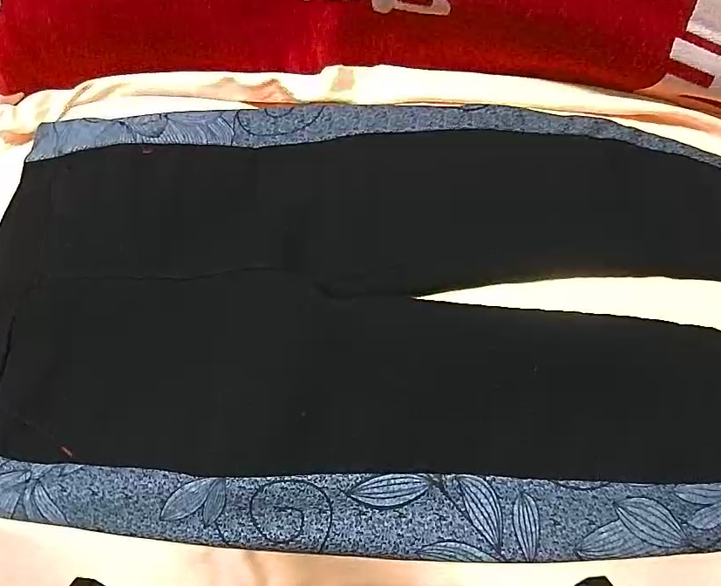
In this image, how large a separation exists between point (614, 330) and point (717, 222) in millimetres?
184

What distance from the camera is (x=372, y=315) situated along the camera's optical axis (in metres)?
0.358

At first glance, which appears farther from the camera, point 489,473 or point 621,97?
point 621,97

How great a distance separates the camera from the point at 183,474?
0.299 m

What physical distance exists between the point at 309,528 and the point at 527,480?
0.138 meters

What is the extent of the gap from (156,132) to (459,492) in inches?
15.42

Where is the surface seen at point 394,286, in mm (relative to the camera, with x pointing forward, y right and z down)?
(371, 23, -5)

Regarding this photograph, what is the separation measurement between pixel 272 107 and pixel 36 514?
1.310 feet

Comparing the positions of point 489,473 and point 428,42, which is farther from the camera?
point 428,42

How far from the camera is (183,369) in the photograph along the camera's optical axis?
33.6 cm

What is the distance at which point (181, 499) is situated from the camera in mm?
294

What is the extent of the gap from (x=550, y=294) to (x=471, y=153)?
0.139 meters

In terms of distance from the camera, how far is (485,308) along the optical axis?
0.360 m

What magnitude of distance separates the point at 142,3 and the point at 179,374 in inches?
13.78

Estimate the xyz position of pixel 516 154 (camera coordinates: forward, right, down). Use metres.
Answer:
(0.431, 0.129, -0.121)

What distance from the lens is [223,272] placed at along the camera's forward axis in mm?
379

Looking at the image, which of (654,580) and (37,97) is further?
(37,97)

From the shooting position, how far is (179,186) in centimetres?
42.3

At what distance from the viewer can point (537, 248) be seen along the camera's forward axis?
38.6 cm

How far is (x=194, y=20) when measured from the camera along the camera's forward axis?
0.443 m

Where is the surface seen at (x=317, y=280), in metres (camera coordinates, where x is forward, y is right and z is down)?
(0.374, -0.029, -0.009)
